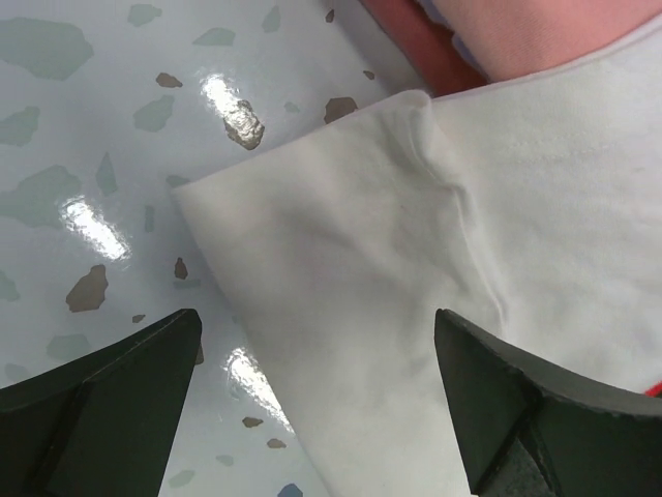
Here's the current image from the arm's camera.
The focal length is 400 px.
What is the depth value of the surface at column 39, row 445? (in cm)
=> 6.7 centimeters
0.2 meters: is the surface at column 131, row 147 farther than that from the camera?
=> no
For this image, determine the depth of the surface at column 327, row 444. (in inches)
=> 7.5 inches
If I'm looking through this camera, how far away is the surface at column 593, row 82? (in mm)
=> 107 millimeters
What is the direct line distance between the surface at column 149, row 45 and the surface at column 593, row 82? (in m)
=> 0.145 meters
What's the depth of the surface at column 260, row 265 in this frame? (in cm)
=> 16.8 centimeters
